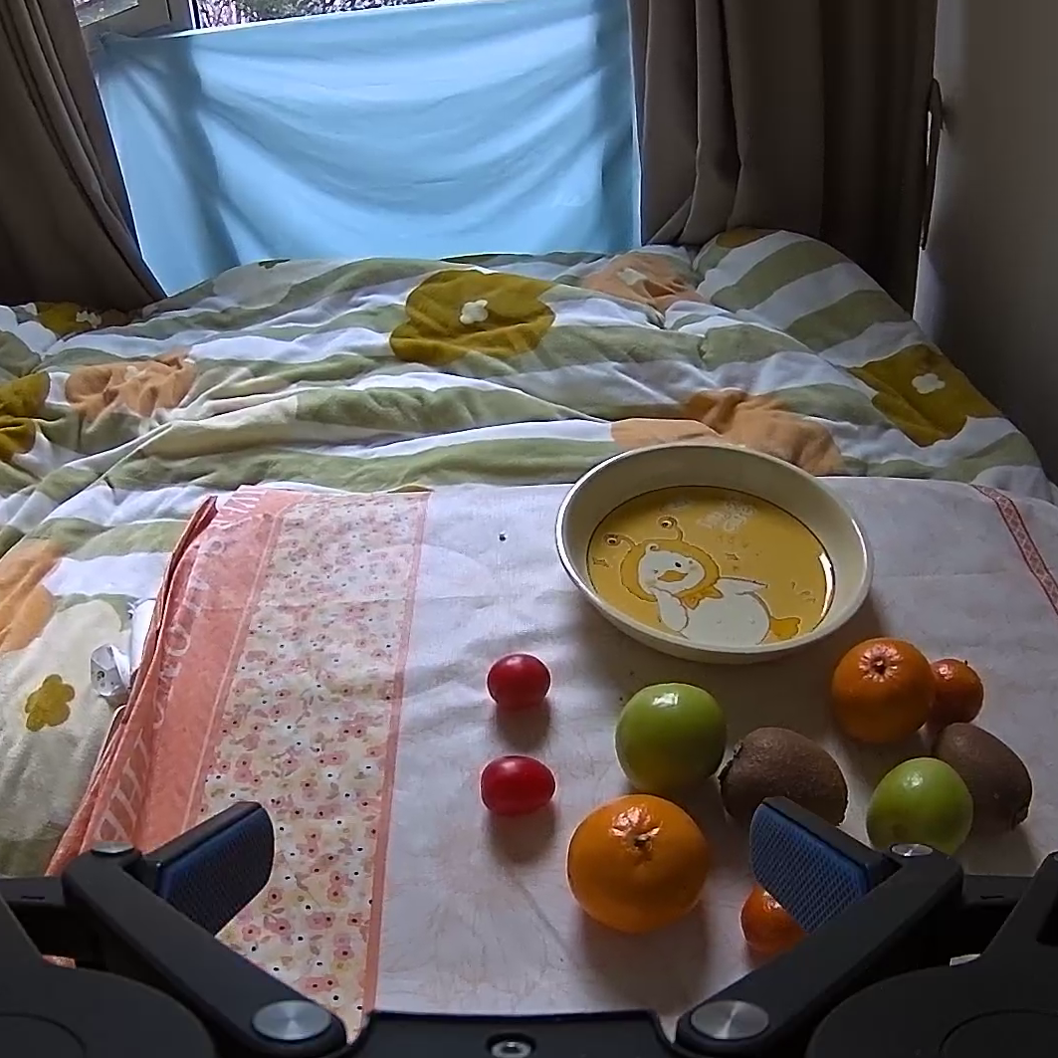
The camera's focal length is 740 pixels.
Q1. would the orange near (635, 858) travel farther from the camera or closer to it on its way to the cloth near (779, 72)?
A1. Farther.

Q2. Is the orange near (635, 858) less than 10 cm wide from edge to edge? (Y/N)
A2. Y.

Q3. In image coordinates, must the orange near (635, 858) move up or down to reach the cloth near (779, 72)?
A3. Up.

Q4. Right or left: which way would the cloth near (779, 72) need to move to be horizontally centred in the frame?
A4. Left.

